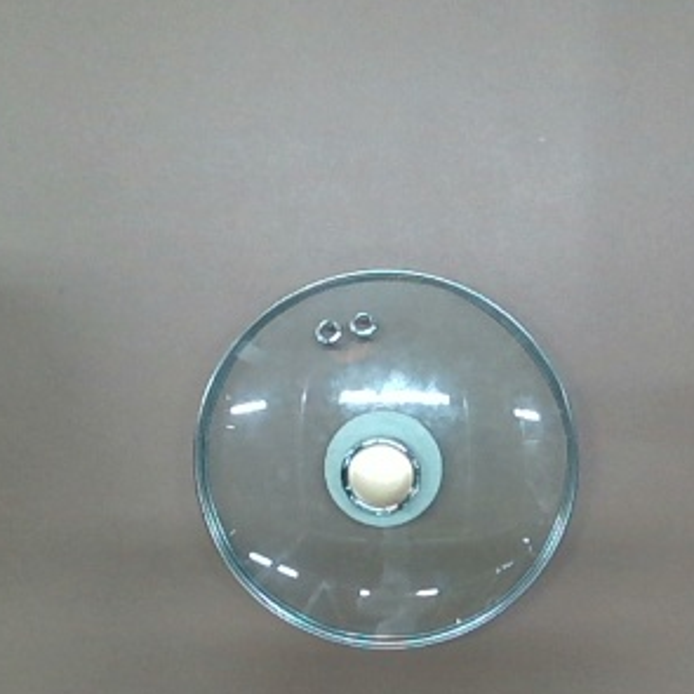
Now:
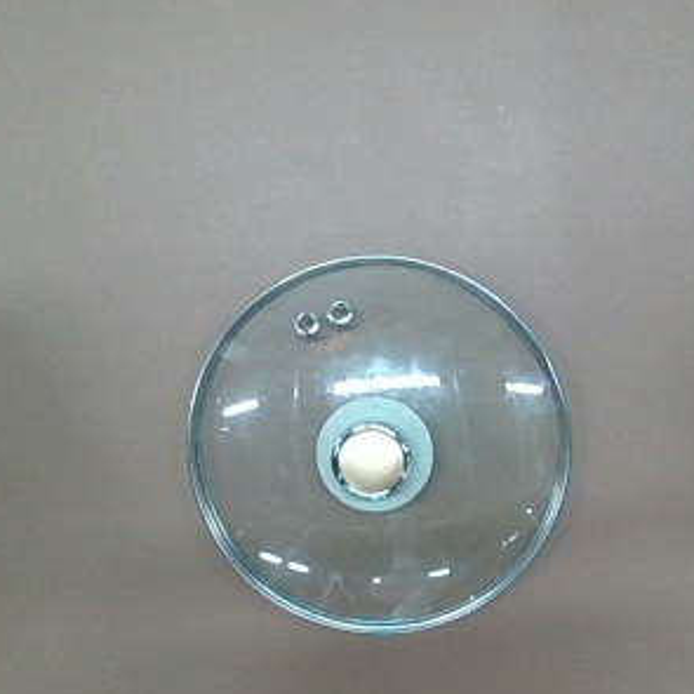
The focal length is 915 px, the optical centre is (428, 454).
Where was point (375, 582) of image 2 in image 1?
[362, 594]
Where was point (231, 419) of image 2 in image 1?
[239, 418]
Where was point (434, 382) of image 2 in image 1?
[447, 401]
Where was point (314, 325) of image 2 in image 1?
[335, 334]
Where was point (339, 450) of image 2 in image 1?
[350, 461]
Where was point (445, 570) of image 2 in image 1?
[435, 590]
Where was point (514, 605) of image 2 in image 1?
[504, 632]
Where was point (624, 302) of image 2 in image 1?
[644, 342]
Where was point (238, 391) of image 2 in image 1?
[251, 392]
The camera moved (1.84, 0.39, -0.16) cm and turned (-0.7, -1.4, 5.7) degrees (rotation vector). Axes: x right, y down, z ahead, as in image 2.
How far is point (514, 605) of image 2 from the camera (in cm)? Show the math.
Same point in image 1: (504, 632)
Lens distortion: small
With the camera's turn undone = (504, 632) rotated by (0.7, 1.4, -5.7) degrees = (543, 611)
Disparity in x = 543 − 514 = 29 px
Pixels from centre = 543 − 428 = 115 px
Depth = (focal length × move right − pixels from centre × move ahead) ÷ disparity = (915 × 1.84 − 115 × (-0.16)) ÷ 29 = (1683.6 − (-18.4)) ÷ 29 = 1702 ÷ 29 = 58.7 cm
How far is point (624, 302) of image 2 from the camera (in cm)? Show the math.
Same point in image 1: (644, 342)
Lens distortion: small
With the camera's turn undone = (644, 342) rotated by (0.7, 1.4, -5.7) degrees = (655, 308)
Disparity in x = 655 − 624 = 31 px
Pixels from centre = 655 − 428 = 227 px
Depth = (focal length × move right − pixels from centre × move ahead) ÷ disparity = (915 × 1.84 − 227 × (-0.16)) ÷ 31 = (1683.6 − (-36.32)) ÷ 31 = 1719.92 ÷ 31 = 55.5 cm
